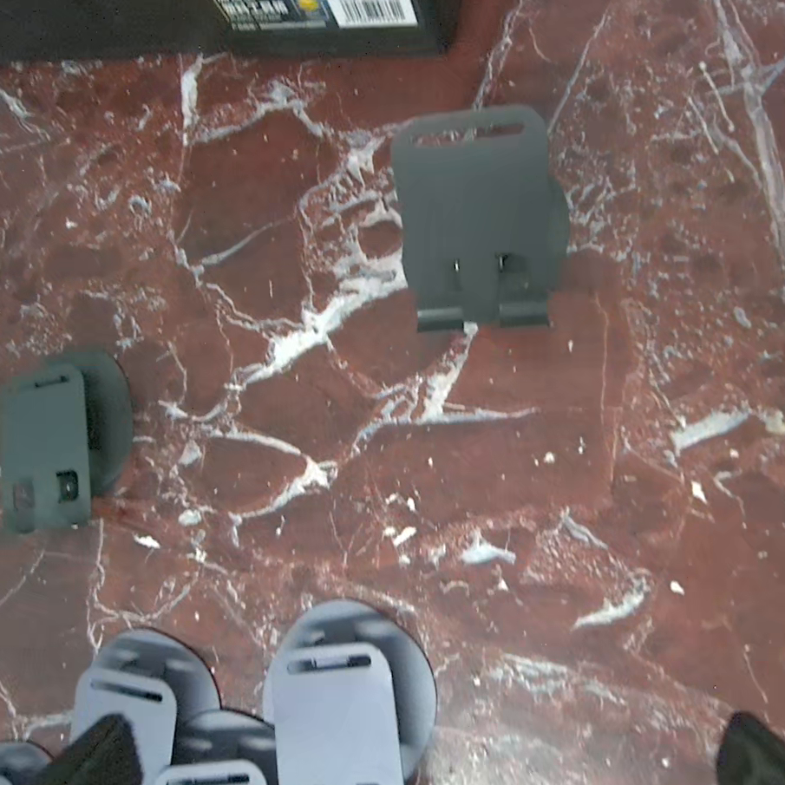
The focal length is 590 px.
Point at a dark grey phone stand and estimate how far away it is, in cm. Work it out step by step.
Location: (484, 206)
Endpoints: (471, 110), (495, 323)
Apparent span = sqrt((495 - 471)**2 + (323 - 110)**2) = 214 px
Actual span ~ 8.4 cm
Depth = focal length * actual span / apparent span = 590 * 8.4 / 214 = 23.2 cm
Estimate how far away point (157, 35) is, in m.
0.333
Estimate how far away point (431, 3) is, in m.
0.276
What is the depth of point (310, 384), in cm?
30.8
